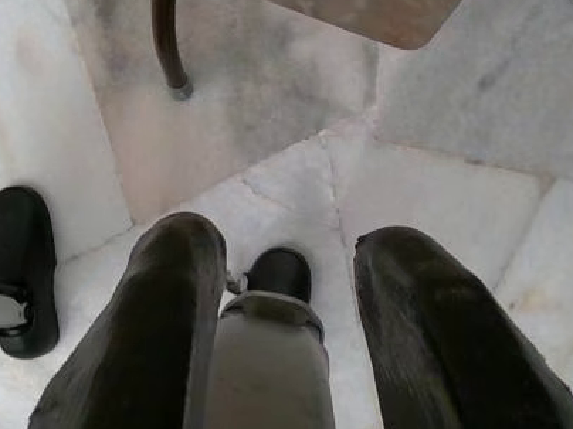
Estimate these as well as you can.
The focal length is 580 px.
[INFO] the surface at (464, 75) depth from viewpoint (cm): 62
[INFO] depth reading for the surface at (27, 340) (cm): 61
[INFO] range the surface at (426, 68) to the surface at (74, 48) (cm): 40
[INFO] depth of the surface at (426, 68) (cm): 62
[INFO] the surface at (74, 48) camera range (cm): 63
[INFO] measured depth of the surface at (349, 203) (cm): 63
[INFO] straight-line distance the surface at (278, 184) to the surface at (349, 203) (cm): 8
